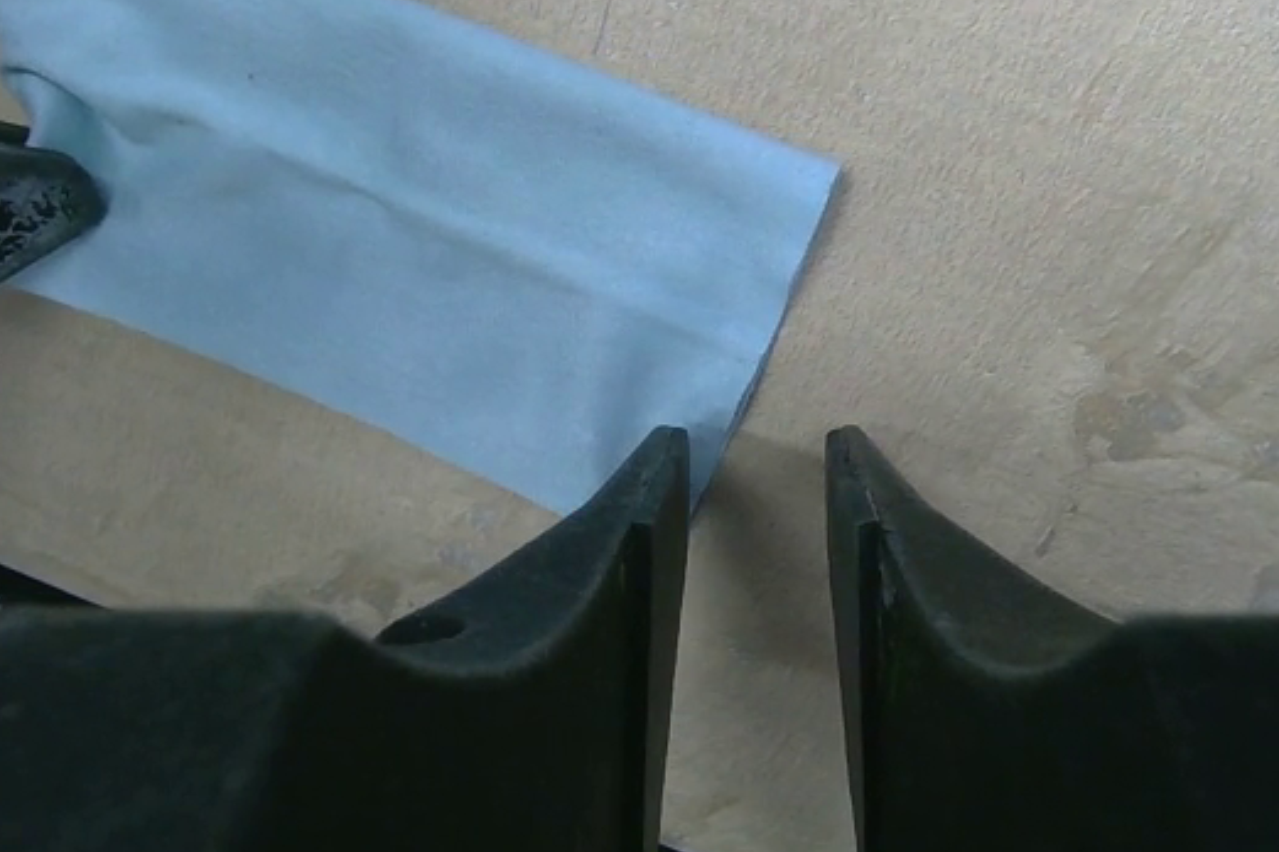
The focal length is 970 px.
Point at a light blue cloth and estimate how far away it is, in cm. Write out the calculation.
Pixel: (462, 236)
Edges: (3, 68), (763, 363)
Span in the image = √((763 − 3)² + (363 − 68)²) = 815 px
Physical span ≈ 13.4 cm
Depth = focal length × physical span / span in the image = 970 × 13.4 / 815 = 15.9 cm
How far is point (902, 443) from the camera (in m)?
0.151
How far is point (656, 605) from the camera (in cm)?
10.5
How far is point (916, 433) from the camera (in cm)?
15.0
